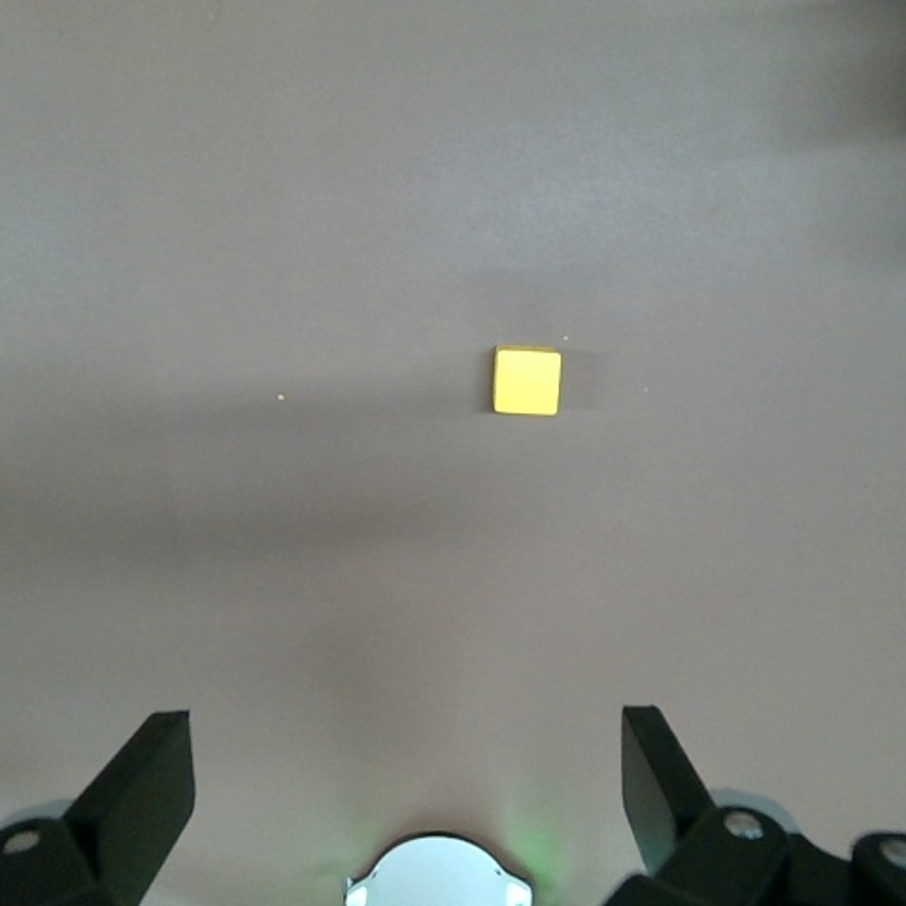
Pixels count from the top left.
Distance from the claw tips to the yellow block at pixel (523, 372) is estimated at 437mm.
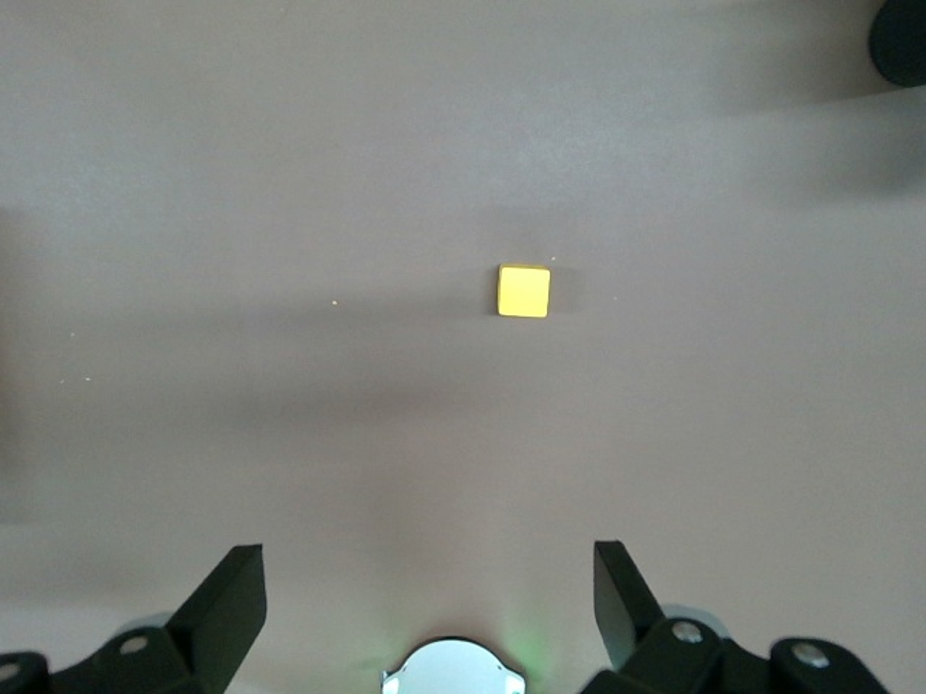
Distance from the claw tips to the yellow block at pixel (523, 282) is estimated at 437mm.
